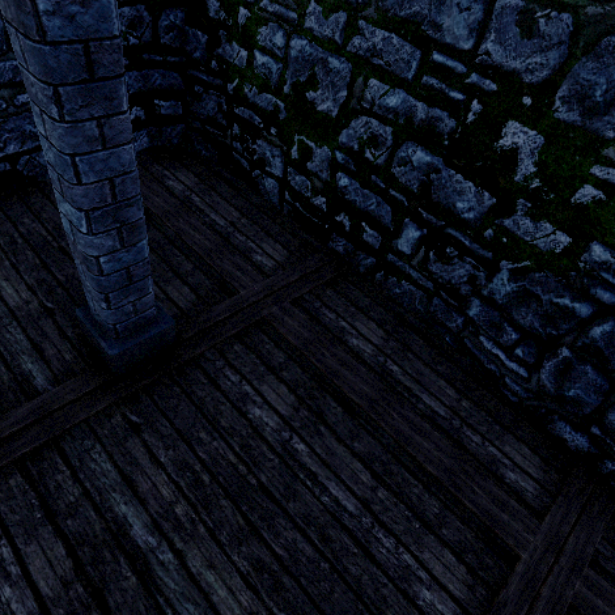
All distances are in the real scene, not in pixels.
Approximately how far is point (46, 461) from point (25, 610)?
850 mm

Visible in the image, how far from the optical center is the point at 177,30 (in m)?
4.65

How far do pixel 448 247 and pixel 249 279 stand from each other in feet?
6.04

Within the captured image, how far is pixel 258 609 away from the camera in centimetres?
231

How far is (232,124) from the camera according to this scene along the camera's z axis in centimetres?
505

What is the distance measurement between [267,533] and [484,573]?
1446mm

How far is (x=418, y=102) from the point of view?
339cm

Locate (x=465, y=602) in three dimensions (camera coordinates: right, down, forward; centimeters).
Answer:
(98, 185, 255)

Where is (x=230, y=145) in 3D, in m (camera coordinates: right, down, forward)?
(-0.95, -1.96, 5.23)

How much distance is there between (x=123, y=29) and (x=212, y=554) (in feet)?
16.2

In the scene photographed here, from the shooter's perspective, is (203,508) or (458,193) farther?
(458,193)

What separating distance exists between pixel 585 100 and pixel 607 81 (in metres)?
0.13

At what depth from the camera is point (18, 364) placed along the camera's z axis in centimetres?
305

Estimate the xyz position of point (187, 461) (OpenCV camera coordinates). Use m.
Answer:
(-0.84, 1.08, 2.82)

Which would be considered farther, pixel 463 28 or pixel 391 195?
pixel 391 195

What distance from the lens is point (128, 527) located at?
2.46 meters

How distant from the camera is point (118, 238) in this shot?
243 cm

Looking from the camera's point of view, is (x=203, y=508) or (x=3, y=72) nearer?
(x=203, y=508)

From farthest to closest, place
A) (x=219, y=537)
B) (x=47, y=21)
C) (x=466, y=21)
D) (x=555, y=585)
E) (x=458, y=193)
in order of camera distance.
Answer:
(x=458, y=193)
(x=466, y=21)
(x=555, y=585)
(x=219, y=537)
(x=47, y=21)

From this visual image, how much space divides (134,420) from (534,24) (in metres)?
3.64

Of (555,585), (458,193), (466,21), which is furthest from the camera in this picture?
(458,193)

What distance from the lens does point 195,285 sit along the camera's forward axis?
3.97 meters

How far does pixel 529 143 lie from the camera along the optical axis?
2975mm
